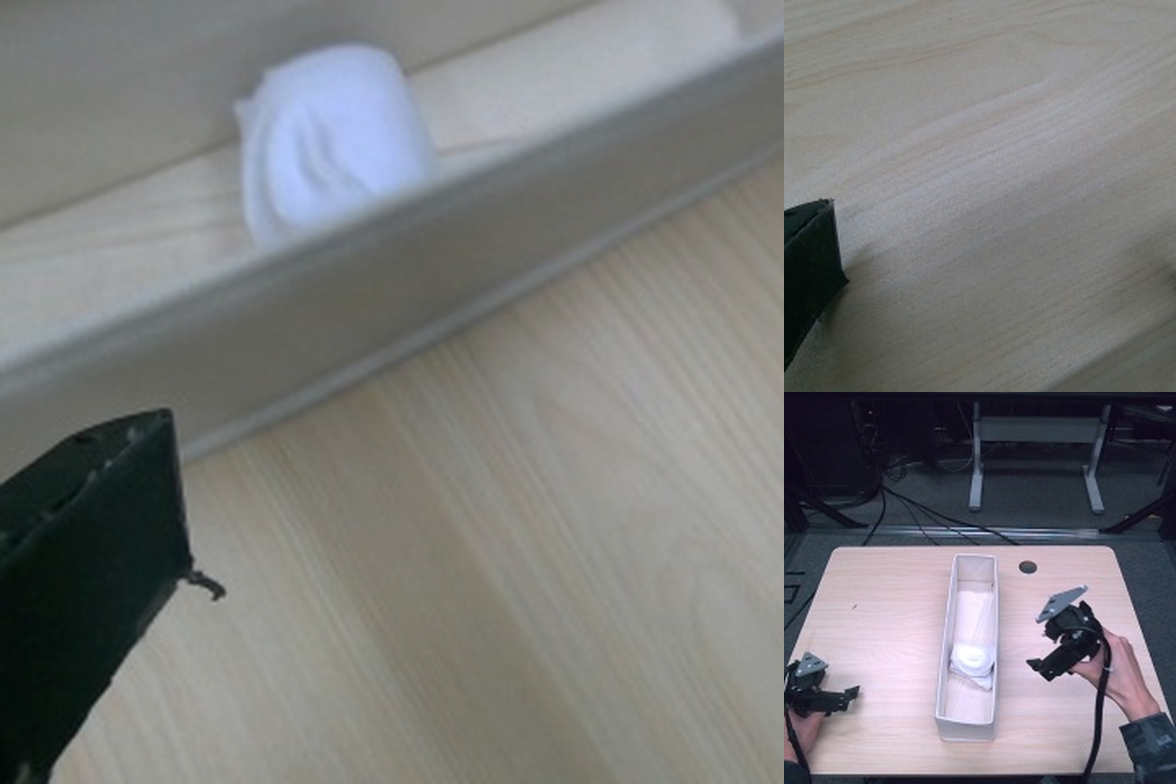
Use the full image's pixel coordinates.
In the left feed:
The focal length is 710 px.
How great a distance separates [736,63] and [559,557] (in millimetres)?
167

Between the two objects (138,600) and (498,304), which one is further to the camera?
(498,304)

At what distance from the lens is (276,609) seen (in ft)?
0.797

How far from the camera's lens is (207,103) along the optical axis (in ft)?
0.847

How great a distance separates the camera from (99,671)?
0.241ft

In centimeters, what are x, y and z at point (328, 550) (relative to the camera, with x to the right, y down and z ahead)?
(-2.1, 5.5, 24.9)

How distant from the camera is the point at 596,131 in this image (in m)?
0.182

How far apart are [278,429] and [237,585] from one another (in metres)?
0.055

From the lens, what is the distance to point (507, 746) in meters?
0.233

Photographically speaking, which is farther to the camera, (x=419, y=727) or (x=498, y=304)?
(x=498, y=304)

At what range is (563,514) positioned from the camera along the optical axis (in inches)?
10.03

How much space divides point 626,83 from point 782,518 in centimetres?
19.7

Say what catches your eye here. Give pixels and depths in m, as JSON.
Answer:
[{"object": "box wall", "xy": [425, 278], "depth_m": 0.219}]

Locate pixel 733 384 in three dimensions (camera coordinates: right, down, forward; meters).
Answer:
(0.136, -0.003, 0.271)

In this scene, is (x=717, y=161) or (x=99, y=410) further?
(x=717, y=161)

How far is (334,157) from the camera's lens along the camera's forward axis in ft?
0.782

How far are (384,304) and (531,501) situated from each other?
92mm

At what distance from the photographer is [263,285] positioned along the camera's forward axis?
0.170m
